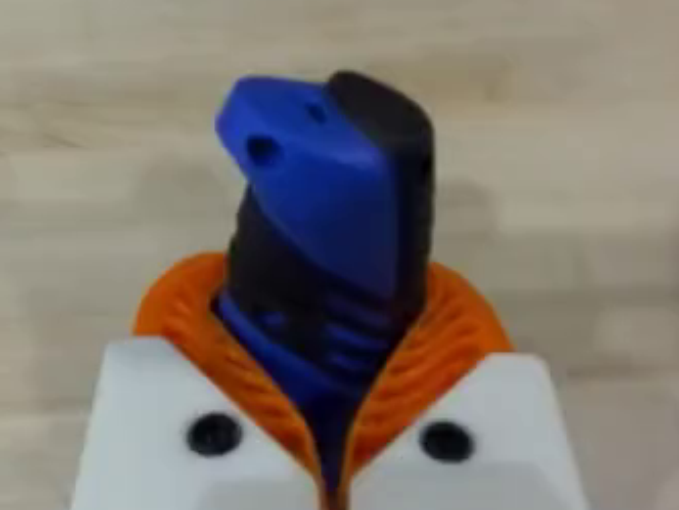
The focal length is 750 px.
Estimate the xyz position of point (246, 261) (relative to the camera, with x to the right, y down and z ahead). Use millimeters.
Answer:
(-21, 1, 168)

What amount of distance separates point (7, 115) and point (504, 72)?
0.28 meters

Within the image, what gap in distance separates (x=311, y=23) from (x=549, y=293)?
19.7 centimetres

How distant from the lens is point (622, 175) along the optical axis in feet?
1.33

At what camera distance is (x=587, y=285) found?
1.306 feet

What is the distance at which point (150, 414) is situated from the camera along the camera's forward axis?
14.9cm

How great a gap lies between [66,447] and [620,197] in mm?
320

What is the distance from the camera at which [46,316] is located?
39.6 cm

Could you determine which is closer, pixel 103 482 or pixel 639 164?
pixel 103 482

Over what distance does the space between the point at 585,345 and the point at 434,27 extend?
0.625 ft

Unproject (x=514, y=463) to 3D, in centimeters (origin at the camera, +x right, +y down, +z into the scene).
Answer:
(3.1, 3.7, 13.4)

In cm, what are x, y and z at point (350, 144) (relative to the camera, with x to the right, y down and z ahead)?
(0.2, -2.3, 15.3)

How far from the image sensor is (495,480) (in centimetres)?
13.0

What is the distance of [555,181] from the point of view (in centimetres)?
40.6

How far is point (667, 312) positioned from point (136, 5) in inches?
13.20

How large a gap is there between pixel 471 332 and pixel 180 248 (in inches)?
10.25

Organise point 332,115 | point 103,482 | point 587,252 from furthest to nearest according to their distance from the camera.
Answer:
point 587,252 > point 332,115 > point 103,482

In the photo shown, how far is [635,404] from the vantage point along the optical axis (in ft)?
1.28

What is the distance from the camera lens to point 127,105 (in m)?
0.41

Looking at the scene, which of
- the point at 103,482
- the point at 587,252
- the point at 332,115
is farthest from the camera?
the point at 587,252

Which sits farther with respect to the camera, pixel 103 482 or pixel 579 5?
pixel 579 5

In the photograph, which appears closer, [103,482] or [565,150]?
[103,482]

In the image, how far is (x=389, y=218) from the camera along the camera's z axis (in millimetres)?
159
